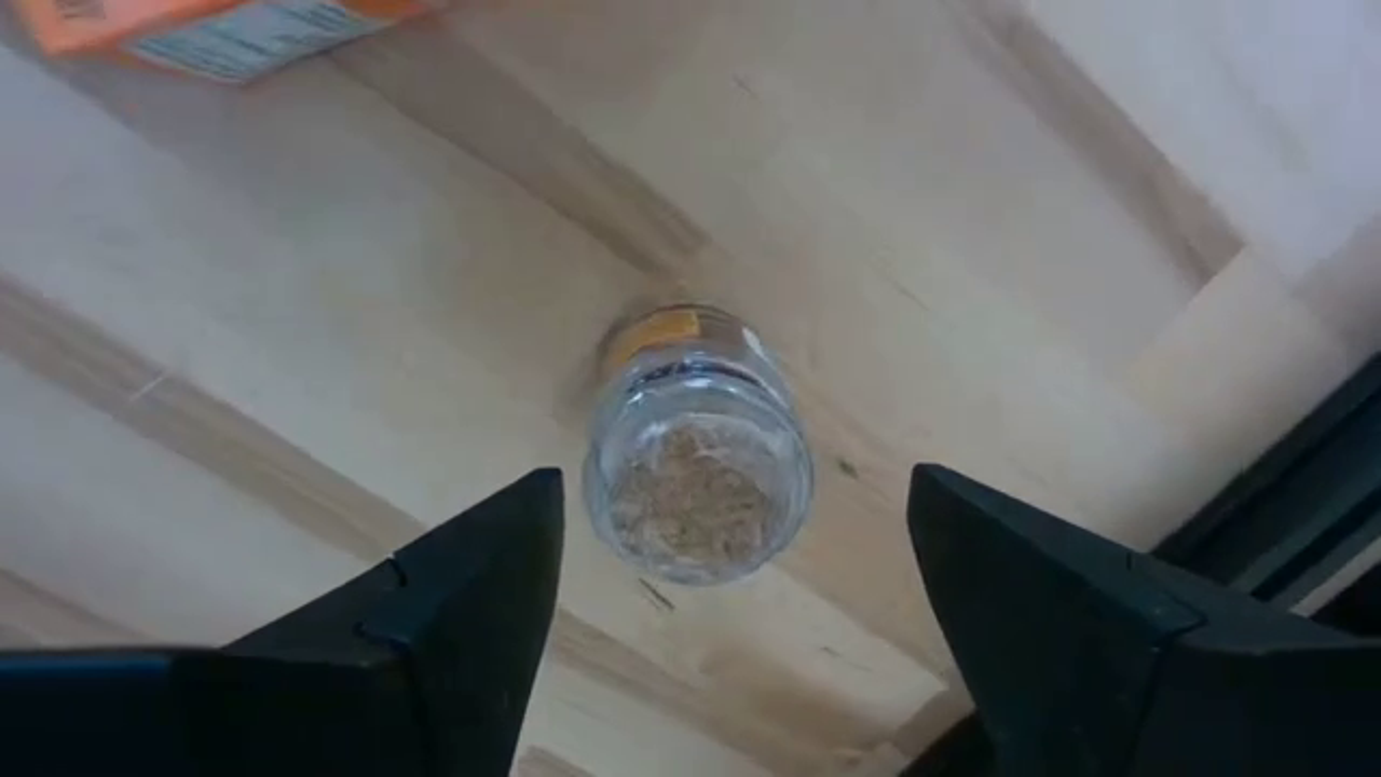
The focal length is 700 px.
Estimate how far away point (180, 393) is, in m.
0.162
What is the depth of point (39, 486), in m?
0.169
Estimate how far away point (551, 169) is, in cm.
14.9
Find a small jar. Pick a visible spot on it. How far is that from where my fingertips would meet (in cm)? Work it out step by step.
Where the fingertips would meet: pixel (754, 501), depth ~ 10.9 cm
Small jar: pixel (695, 456), depth ~ 10.9 cm
Ahead = object depth - fingertip depth = 10.9 - 10.9 = 0.0 cm
Right of the fingertips ~ -0.9 cm
Down from the fingertips ~ -0.7 cm
Straight-line distance = sqrt(ahead**2 + right**2 + down**2) = sqrt(0.0**2 + (-0.9)**2 + (-0.7)**2) = 1.1 cm
